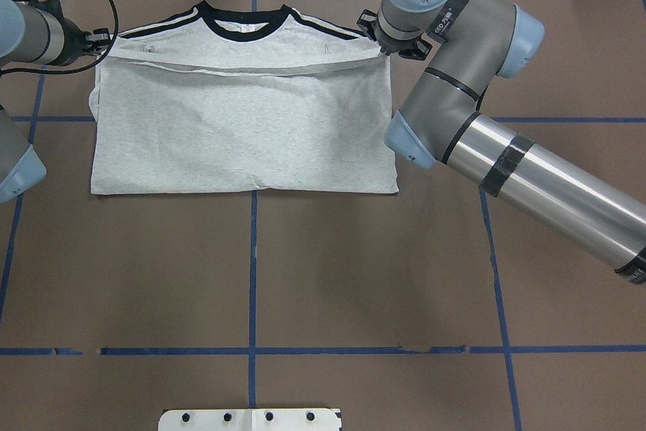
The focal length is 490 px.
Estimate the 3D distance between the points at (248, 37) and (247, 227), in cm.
37.9
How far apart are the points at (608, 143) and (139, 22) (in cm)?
91.1
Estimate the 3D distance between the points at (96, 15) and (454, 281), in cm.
83.1
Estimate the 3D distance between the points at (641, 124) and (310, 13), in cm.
65.0
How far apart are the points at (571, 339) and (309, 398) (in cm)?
42.3
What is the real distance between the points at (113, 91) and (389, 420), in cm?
71.0
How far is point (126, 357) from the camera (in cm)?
75.0
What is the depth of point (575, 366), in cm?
75.8
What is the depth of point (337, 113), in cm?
89.1
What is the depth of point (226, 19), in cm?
97.5
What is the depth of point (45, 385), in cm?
73.6
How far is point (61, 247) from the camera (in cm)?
81.2
